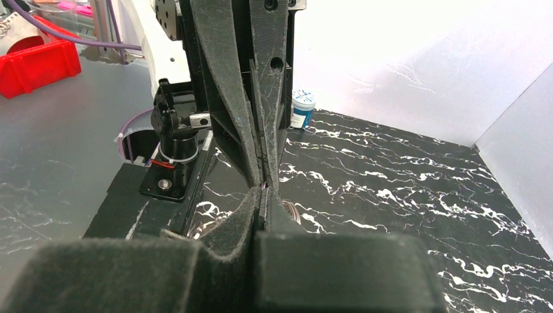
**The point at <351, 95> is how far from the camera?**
I'd say 75.3 centimetres.

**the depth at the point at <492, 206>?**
I'd say 63.6 centimetres.

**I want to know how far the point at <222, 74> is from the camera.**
15.9 centimetres from the camera.

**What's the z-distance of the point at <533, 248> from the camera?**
That's 57.2 centimetres.

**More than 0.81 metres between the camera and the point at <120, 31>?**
No

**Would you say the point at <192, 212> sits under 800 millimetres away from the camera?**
Yes

